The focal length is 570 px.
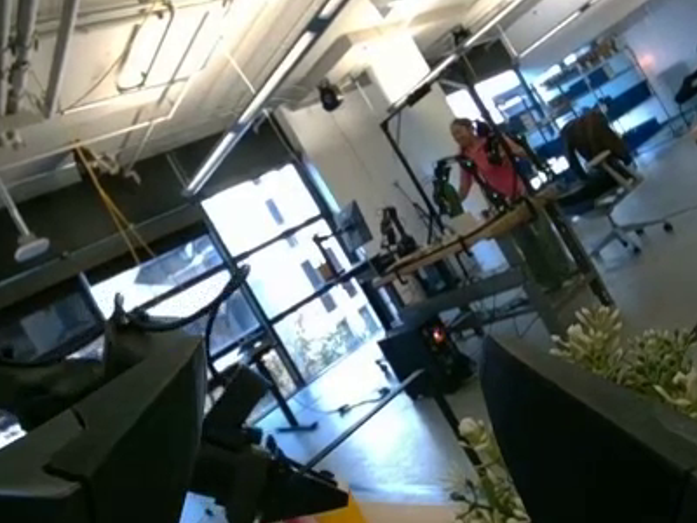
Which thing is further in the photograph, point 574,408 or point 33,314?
point 33,314

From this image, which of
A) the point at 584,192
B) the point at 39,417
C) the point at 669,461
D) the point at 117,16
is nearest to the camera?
the point at 669,461

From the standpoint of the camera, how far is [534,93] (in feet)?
14.961

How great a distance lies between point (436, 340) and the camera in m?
3.469

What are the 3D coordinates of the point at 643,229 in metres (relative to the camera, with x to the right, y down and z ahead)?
(2.005, -0.218, 3.997)

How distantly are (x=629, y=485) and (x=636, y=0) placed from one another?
5.281m

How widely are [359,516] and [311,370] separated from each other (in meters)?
4.045

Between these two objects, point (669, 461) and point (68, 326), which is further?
point (68, 326)

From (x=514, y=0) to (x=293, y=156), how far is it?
2057 millimetres

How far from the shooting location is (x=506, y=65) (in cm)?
465.6

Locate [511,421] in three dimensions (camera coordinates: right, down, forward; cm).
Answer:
(2.7, 2.7, 9.6)

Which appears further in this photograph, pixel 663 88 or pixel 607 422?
pixel 663 88

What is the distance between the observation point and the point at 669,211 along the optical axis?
12.753 ft

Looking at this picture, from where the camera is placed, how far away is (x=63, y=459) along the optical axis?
60 millimetres

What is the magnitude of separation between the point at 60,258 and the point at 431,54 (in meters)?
3.213

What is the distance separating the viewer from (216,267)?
433.0 cm

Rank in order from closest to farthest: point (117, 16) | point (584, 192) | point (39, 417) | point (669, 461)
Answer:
point (669, 461) → point (39, 417) → point (117, 16) → point (584, 192)

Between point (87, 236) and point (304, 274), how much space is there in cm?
164.3

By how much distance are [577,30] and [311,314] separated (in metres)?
3.046

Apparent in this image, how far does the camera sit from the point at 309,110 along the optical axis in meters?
4.497

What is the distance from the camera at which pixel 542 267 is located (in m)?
2.903

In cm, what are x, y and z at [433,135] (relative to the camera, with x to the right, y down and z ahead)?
(63.8, -96.4, 440.5)

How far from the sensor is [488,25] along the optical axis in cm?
456.9
